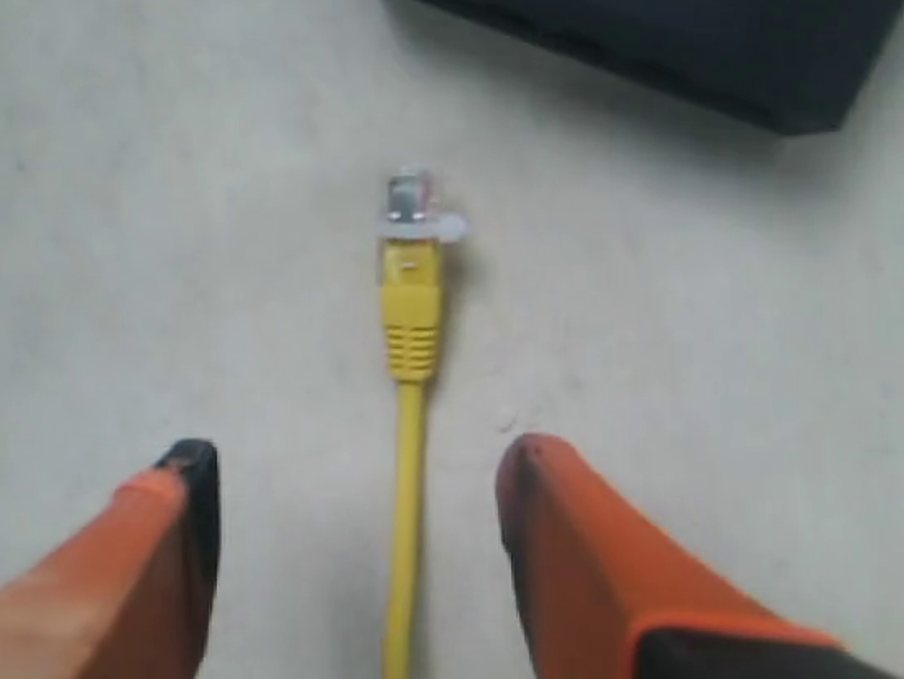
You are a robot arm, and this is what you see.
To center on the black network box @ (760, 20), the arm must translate right.
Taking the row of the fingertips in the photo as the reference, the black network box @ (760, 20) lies above it.
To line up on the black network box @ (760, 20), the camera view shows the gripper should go up.
